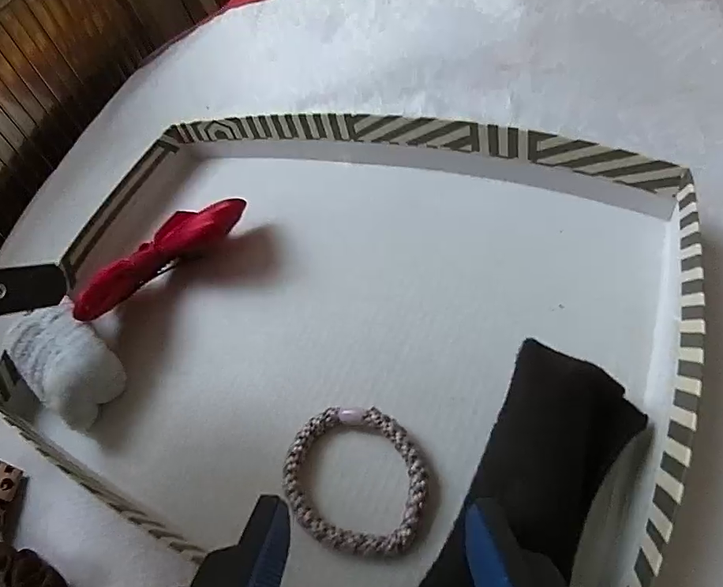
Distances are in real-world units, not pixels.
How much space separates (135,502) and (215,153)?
9.51 inches

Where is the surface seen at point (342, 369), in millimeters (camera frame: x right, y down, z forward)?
(-8, 33, 207)

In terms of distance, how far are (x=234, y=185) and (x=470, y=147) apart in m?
0.153

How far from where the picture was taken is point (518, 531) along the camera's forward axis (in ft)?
0.405

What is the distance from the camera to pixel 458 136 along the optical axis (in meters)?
0.242

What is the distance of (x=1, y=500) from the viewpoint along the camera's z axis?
20.1cm

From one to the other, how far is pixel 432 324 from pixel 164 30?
2.259ft

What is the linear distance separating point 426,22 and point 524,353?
0.276 meters

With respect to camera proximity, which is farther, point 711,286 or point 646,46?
point 646,46

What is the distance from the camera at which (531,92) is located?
28.3 cm

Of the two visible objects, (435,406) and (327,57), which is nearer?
(435,406)

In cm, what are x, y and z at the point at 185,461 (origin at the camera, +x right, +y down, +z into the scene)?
(-8.0, 7.3, 19.9)

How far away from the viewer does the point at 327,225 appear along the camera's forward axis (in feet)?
0.859

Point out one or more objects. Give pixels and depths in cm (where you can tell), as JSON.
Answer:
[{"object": "braided pink-grey hair tie", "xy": [356, 482]}, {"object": "black pouch", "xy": [545, 446], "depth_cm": 13.6}, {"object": "fluffy white scrunchie", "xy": [68, 360], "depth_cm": 21.0}, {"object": "red bow", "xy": [159, 257], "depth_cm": 25.0}]

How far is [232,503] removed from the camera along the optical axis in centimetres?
18.2

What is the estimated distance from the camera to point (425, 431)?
181 millimetres

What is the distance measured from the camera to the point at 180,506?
0.186m

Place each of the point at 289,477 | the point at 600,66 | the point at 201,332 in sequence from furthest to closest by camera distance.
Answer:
the point at 600,66 → the point at 201,332 → the point at 289,477
